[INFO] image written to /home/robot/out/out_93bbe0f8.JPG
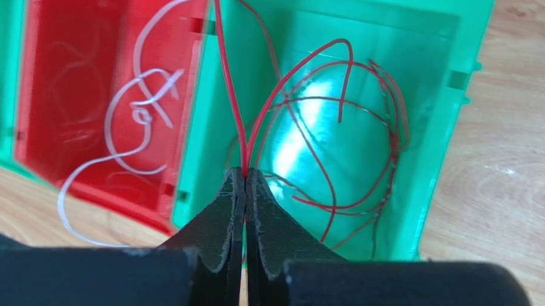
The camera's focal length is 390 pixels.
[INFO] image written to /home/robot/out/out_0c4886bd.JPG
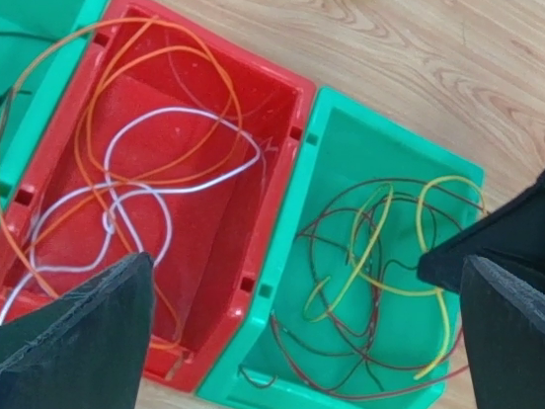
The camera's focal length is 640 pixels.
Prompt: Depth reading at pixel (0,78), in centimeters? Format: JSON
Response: {"answer_cm": 37.9}

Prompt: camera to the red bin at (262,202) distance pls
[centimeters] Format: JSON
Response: {"answer_cm": 33.8}

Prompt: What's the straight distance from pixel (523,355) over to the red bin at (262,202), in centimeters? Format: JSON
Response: {"answer_cm": 24.0}

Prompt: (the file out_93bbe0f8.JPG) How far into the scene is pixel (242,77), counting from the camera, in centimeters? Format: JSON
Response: {"answer_cm": 22.7}

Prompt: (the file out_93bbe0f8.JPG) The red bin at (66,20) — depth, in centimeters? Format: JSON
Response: {"answer_cm": 23.8}

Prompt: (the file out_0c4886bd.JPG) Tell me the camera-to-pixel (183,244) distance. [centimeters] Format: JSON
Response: {"answer_cm": 39.3}

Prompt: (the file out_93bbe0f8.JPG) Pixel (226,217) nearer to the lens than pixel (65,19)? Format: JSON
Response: {"answer": true}

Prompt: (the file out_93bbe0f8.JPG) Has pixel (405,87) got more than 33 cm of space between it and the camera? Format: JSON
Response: {"answer": false}

